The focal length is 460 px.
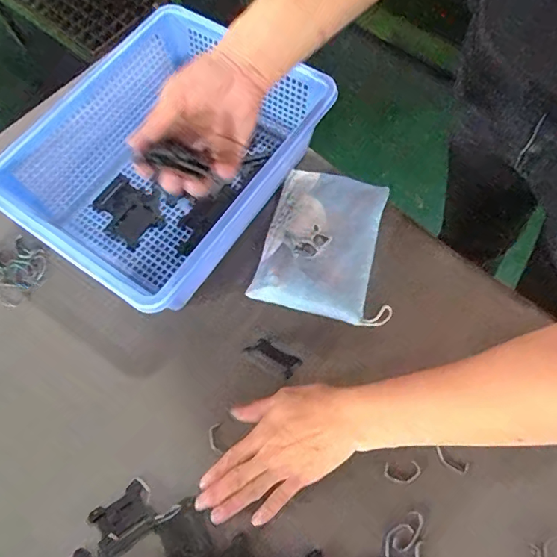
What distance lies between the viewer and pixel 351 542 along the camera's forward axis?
402mm

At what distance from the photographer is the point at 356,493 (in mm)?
418

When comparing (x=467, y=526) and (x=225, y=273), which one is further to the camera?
(x=225, y=273)

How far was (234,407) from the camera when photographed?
44.1 centimetres

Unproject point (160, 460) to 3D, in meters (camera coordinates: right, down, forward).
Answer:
(-0.112, 0.174, 0.442)

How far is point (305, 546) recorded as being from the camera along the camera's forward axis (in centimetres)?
40.1

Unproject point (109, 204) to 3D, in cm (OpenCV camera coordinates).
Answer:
(-20.0, -8.7, 54.9)

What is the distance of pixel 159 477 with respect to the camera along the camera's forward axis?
435 mm

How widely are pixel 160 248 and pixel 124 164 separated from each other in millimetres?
130

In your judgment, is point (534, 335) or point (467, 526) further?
point (467, 526)

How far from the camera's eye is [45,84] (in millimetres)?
1813

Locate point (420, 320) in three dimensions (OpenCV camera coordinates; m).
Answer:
(0.147, 0.044, 0.480)

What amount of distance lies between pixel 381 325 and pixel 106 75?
39.9cm

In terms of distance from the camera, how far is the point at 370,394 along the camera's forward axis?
355mm

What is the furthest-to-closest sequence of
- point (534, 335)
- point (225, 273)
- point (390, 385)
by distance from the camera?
1. point (225, 273)
2. point (390, 385)
3. point (534, 335)

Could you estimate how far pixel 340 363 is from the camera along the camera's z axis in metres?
0.465

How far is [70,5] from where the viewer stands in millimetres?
1789

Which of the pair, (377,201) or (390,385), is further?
(377,201)

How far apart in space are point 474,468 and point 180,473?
271 mm

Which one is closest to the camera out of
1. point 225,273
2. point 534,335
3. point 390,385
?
point 534,335

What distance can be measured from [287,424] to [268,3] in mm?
339

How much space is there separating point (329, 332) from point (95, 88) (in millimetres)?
363

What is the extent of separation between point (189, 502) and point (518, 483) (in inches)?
11.64
